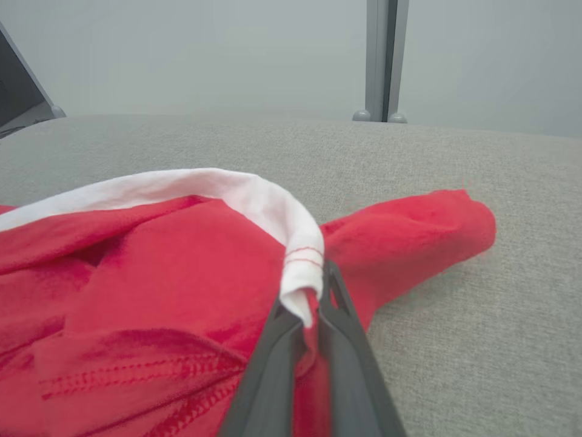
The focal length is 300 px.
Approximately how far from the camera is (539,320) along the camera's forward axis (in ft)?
0.443

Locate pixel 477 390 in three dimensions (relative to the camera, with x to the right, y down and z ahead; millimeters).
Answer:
(80, 73, 117)

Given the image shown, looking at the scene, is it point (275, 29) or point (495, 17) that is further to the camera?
point (275, 29)

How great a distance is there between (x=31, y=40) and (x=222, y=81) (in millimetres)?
592

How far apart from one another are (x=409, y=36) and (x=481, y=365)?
1.865 ft

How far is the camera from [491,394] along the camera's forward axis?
4.52 inches

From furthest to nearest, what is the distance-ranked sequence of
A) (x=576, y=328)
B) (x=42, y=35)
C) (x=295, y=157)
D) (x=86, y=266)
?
(x=42, y=35)
(x=295, y=157)
(x=86, y=266)
(x=576, y=328)

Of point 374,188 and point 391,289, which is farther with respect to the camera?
point 374,188

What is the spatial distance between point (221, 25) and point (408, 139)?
54.5 centimetres

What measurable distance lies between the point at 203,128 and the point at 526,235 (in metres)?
0.339

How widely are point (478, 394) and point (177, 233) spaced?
0.525 feet

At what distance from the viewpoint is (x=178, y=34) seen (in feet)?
2.275

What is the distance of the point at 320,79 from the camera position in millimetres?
642

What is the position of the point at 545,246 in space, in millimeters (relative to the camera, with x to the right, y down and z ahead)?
(153, 16, 168)

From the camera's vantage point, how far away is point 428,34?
0.513m

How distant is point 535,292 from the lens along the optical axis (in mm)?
146

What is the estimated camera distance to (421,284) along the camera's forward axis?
6.28 inches

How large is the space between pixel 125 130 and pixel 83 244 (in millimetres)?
288

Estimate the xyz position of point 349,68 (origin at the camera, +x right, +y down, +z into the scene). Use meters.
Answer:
(0.116, -0.295, 0.607)

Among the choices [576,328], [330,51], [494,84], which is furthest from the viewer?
[330,51]

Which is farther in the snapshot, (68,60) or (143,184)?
(68,60)

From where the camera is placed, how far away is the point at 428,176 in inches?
9.15

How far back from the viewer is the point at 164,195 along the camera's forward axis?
181 millimetres
